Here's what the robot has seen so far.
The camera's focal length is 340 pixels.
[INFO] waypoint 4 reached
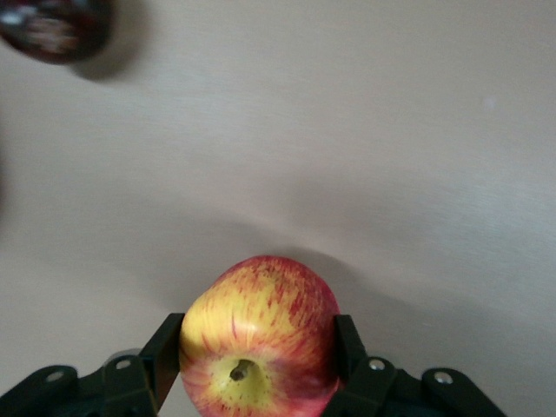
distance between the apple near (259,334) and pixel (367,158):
11.8 centimeters.
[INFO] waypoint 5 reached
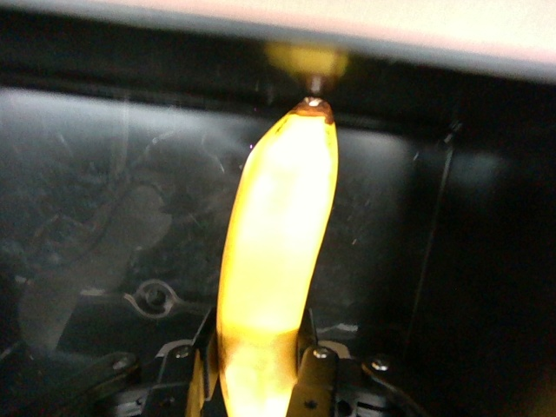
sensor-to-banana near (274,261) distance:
11.9 centimeters.
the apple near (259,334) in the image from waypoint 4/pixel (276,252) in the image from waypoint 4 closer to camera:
The apple near (259,334) in the image from waypoint 4.
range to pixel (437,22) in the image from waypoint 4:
17.6 centimeters.
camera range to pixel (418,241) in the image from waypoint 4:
19.7 centimeters.
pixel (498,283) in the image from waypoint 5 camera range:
13.7 centimeters.
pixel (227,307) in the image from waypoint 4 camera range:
12.4 centimeters.
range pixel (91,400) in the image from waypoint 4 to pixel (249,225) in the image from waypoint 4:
12.0 centimeters.
